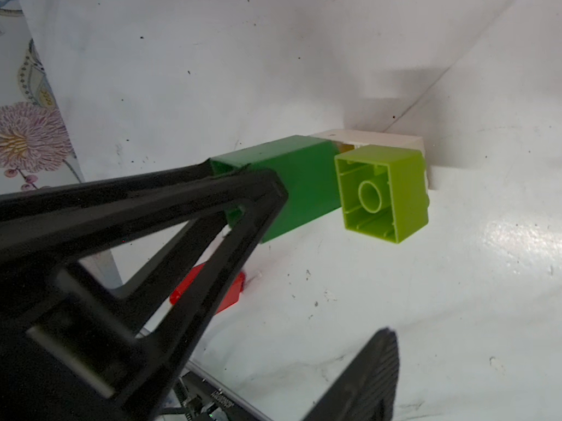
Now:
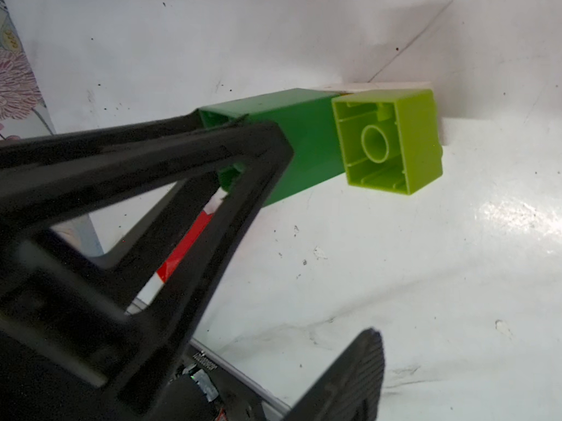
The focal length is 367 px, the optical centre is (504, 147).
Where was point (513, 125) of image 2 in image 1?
[495, 183]
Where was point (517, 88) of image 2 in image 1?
[496, 153]
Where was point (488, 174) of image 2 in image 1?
[476, 226]
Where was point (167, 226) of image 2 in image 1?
moved
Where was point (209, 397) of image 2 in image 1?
out of view
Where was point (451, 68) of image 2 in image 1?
[440, 135]
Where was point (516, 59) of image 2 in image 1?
[494, 128]
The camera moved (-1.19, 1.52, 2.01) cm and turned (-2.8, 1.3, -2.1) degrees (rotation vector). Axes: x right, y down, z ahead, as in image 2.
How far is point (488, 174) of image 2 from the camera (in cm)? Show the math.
Same point in image 1: (476, 226)
Lens distortion: small, but non-square pixels can throw off triangulation
Depth ≈ 15.8 cm
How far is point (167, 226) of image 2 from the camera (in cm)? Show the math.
Same point in image 1: it moved, so can't triangulate
Depth ≈ 13.2 cm
